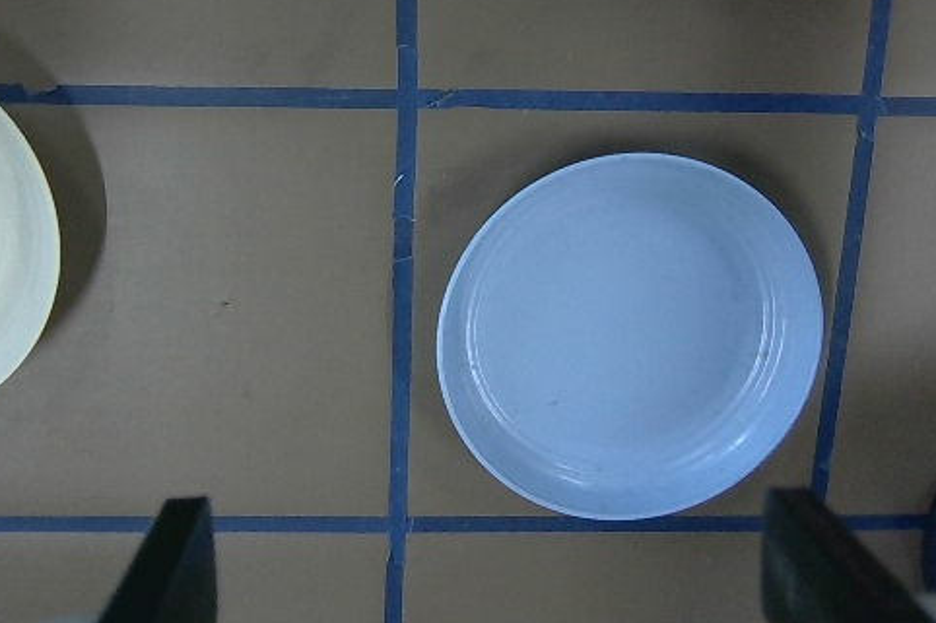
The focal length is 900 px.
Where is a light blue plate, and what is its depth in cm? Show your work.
Location: (630, 328)
Edge pixels: (439, 336), (820, 336)
Span in the image = 820 - 439 = 381 px
Physical span ≈ 19.7 cm
Distance from the camera = focal length * physical span / span in the image = 900 * 19.7 / 381 = 46.5 cm
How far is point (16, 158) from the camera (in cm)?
43.7
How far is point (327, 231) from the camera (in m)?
0.472
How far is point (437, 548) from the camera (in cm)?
51.3
